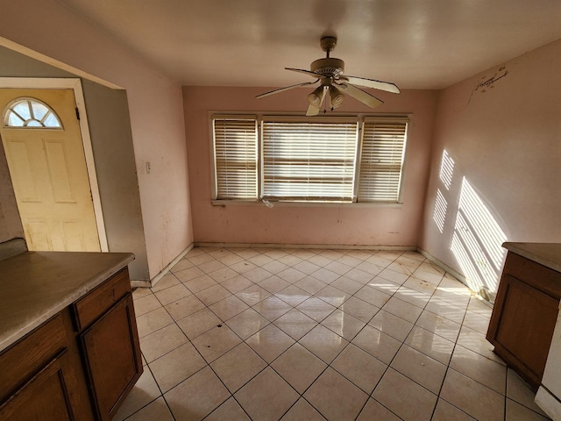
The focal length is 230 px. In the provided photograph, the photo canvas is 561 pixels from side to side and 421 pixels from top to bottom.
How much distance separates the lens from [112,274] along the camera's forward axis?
1202 millimetres

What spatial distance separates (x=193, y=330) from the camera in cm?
198

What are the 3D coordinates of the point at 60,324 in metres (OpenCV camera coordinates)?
(-0.89, 0.46, 0.93)

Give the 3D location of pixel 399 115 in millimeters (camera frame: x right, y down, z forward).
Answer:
(1691, -1354, 3285)

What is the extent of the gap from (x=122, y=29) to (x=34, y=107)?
1.23m

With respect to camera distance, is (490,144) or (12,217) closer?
(12,217)

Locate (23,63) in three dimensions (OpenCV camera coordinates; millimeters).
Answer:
(-2232, -1274, 2002)

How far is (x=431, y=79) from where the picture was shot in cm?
285

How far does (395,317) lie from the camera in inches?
85.1

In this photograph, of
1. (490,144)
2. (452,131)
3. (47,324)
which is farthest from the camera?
(452,131)

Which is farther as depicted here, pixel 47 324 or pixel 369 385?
pixel 369 385

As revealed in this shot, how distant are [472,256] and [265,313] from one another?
2443 millimetres

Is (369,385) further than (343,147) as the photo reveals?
No

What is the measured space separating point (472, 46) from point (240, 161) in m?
2.80

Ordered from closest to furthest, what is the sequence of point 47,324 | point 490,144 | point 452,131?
1. point 47,324
2. point 490,144
3. point 452,131

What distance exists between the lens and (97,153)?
2266 millimetres

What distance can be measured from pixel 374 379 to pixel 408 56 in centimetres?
280

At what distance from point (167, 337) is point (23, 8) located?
2305 mm

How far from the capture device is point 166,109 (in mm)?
2877

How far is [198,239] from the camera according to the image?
378 cm

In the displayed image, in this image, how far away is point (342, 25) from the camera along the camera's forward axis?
1.73 metres

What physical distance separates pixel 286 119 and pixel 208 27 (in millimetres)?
1662

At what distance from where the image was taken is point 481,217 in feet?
8.30
